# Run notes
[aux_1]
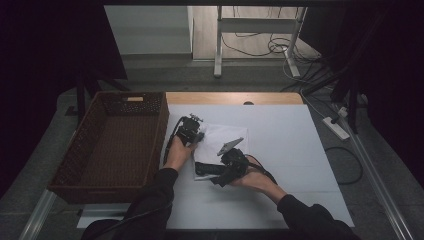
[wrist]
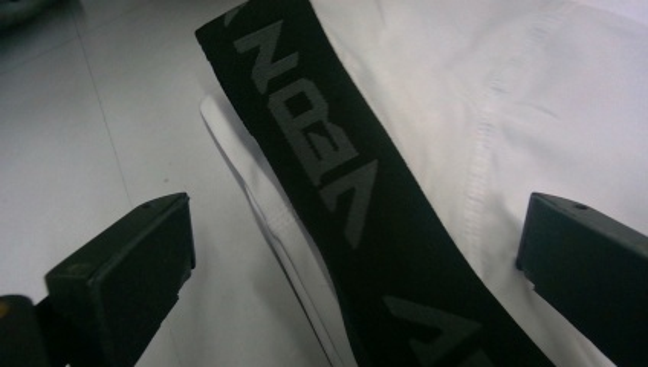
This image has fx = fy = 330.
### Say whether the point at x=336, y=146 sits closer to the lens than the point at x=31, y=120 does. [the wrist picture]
Yes.

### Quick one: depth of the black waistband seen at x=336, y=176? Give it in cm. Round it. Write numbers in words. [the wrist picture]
Nine centimetres.

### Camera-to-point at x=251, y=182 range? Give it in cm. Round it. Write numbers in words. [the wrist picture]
Eleven centimetres.

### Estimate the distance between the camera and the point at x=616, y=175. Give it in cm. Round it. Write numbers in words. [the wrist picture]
Ten centimetres.

